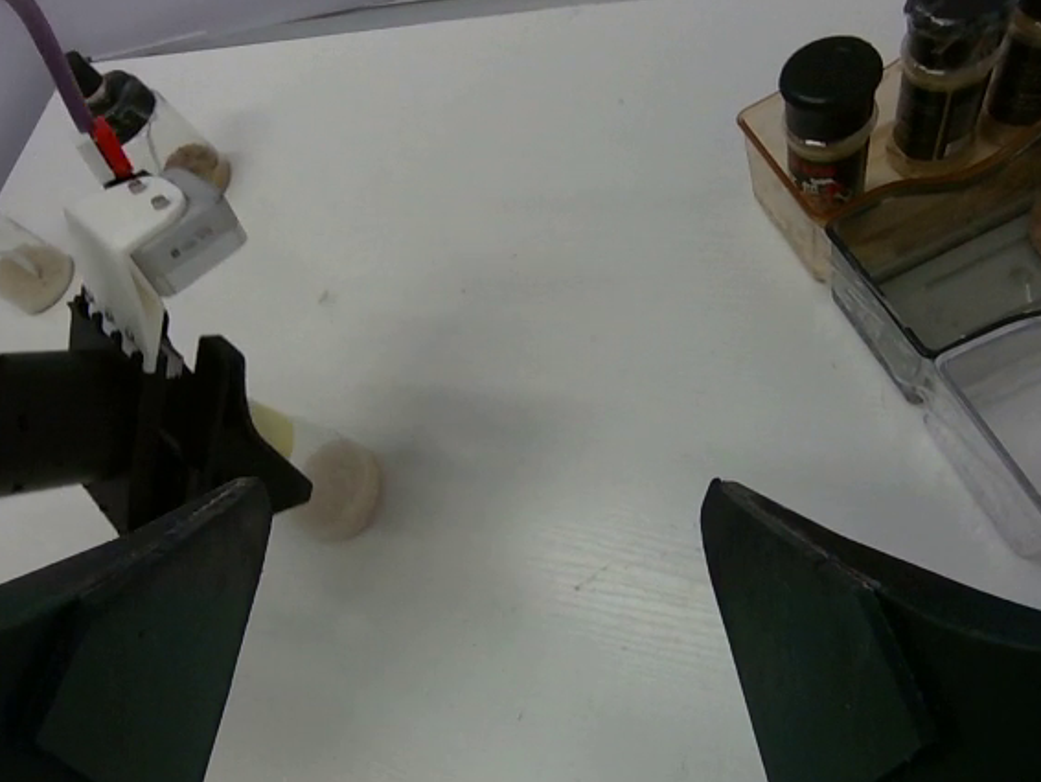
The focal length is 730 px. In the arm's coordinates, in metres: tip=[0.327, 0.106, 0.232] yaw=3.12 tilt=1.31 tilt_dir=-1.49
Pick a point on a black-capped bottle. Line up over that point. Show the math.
Black-capped bottle: at (828, 81)
Where the gripper would land: (667, 625)
Gap right in the picture: about 0.106 m
Gap up in the picture: about 0.203 m
Picture right, in the arm's axes = (cos(yaw), sin(yaw)) = (cos(3.12), sin(3.12)) = (-1.000, 0.022)
Picture up, in the arm's axes = (-sin(yaw), cos(yaw)) = (-0.022, -1.000)
Move = gap right * picture right + gap up * picture up = 0.106 * (-1.000, 0.022) + 0.203 * (-0.022, -1.000) = (-0.110, -0.201) m
New position = tip + move = (0.327, 0.106) + (-0.110, -0.201) = (0.217, -0.095) m
Distance to move = sqrt((-0.110)^2 + (-0.201)^2) = 0.229 m
Lined up already (within 0.02 m)? 0.229 >= 0.02, so no
